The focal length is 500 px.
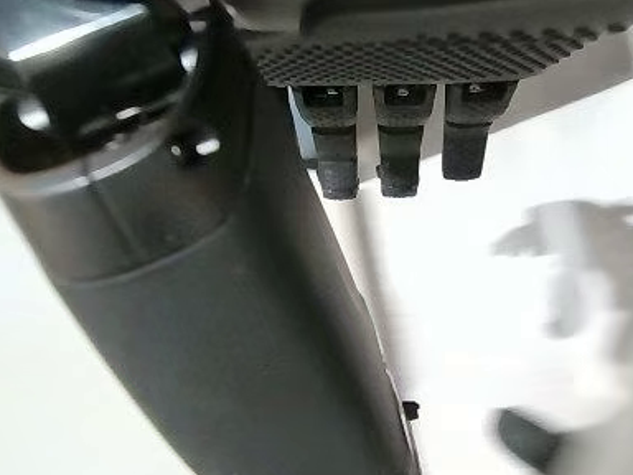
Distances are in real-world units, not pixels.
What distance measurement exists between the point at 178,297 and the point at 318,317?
0.060 ft

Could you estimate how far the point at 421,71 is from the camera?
9.1 centimetres

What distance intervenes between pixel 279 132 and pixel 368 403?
0.145 feet

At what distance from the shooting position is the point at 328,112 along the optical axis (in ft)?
0.455

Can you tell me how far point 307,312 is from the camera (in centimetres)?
6.5

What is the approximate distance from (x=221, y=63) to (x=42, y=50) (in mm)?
18

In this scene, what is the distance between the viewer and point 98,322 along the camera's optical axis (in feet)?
0.208

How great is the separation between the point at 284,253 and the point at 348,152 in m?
0.104

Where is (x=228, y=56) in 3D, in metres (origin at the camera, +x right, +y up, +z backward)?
(-0.009, 0.020, -0.058)

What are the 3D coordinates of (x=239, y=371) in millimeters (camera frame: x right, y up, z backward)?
(-10, -18, -66)

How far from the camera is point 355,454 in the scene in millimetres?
78

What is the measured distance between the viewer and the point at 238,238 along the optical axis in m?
0.057

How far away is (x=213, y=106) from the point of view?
0.055 m

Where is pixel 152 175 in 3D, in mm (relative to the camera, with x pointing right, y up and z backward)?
(-17, 6, -54)

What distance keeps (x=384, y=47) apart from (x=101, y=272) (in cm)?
5.1

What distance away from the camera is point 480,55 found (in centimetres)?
8.0

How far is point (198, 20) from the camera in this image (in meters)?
0.058
